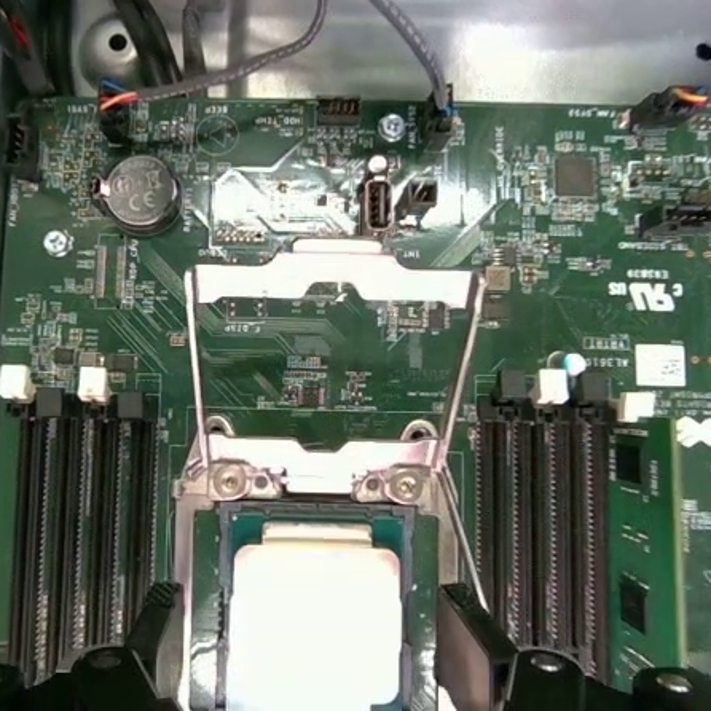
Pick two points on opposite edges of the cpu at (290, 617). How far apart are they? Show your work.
Actual span: about 4.4 cm
Endpoints: (230, 617), (400, 617)
Span in the image = 400 - 230 = 170 px
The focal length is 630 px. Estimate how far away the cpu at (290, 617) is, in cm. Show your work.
Depth = focal length * actual span / span in the image = 630 * 4.4 / 170 = 16.3 cm
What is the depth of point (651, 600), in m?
0.14
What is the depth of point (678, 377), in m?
0.17
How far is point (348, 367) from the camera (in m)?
0.17
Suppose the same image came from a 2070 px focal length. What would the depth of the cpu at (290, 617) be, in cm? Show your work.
Depth = focal length * actual span / span in the image = 2070 * 4.4 / 170 = 53.6 cm
